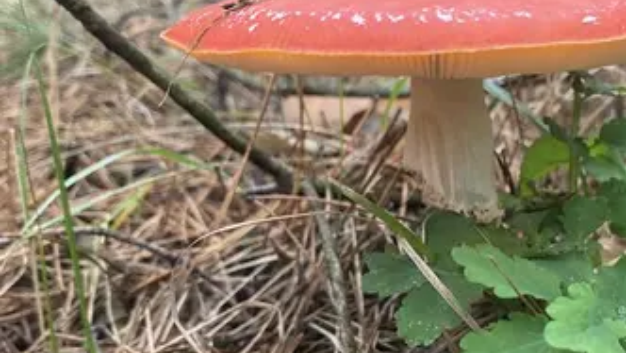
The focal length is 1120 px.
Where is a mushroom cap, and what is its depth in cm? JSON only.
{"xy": [457, 12], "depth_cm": 25.8}
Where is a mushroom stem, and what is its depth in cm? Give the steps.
Location: (453, 144)
Endpoints: (432, 80), (476, 216)
Size in the image = sqrt((476 - 432)**2 + (216 - 80)**2) = 143 px
Actual size ~ 4.3 cm
Depth = focal length * actual size / size in the image = 1120 * 4.3 / 143 = 33.7 cm
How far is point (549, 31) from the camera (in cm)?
25.5
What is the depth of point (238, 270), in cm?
39.2
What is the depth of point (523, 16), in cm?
25.8
